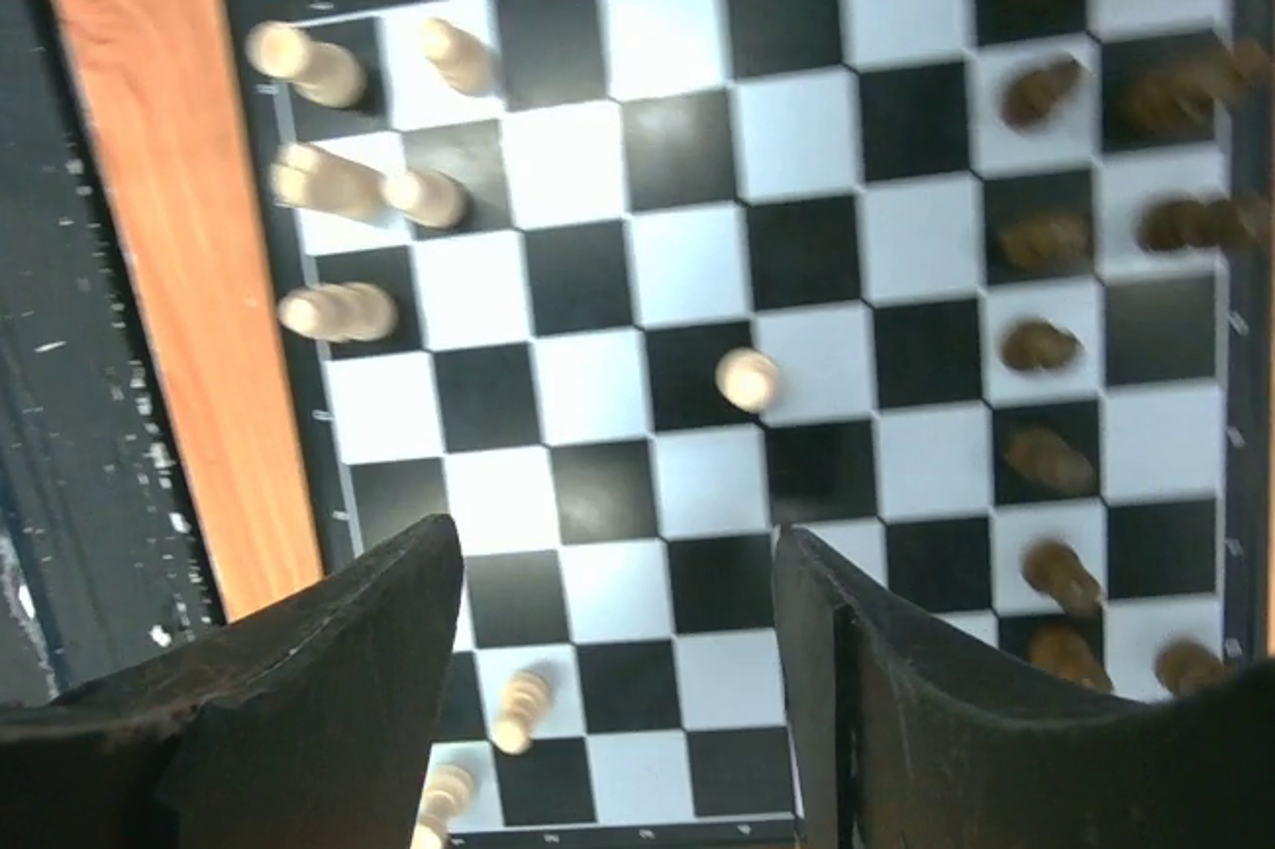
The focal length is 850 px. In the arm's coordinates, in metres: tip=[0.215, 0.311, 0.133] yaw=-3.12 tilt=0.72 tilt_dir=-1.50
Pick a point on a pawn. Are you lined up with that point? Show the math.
Pawn: pixel (305, 61)
Where the gripper would land if lowered straight down: (647, 446)
Error right in the image: about -0.083 m
Error up in the image: about 0.103 m
Image right, in the arm's axes = (cos(yaw), sin(yaw)) = (cos(-3.12), sin(-3.12)) = (-1.000, -0.022)
Image up, in the arm's axes = (-sin(yaw), cos(yaw)) = (0.022, -1.000)
Move = error right * image right + error up * image up = -0.083 * (-1.000, -0.022) + 0.103 * (0.022, -1.000) = (0.085, -0.101) m
Target = tip + move = (0.215, 0.311) + (0.085, -0.101) = (0.300, 0.210) m
Distance to move = sqrt(0.085^2 + (-0.101)^2) = 0.132 m
Lined up (within 0.02 m)? 0.132 >= 0.02, so no
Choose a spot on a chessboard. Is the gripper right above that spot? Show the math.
Chessboard: pixel (762, 251)
Where the gripper would land if lowered straight down: (647, 446)
Error right in the image: about 0.033 m
Error up in the image: about 0.056 m
Image right, in the arm's axes = (cos(yaw), sin(yaw)) = (cos(-3.12), sin(-3.12)) = (-1.000, -0.022)
Image up, in the arm's axes = (-sin(yaw), cos(yaw)) = (0.022, -1.000)
Move = error right * image right + error up * image up = 0.033 * (-1.000, -0.022) + 0.056 * (0.022, -1.000) = (-0.032, -0.057) m
Target = tip + move = (0.215, 0.311) + (-0.032, -0.057) = (0.183, 0.254) m
Distance to move = sqrt((-0.032)^2 + (-0.057)^2) = 0.065 m
Lined up (within 0.02 m)? 0.065 >= 0.02, so no
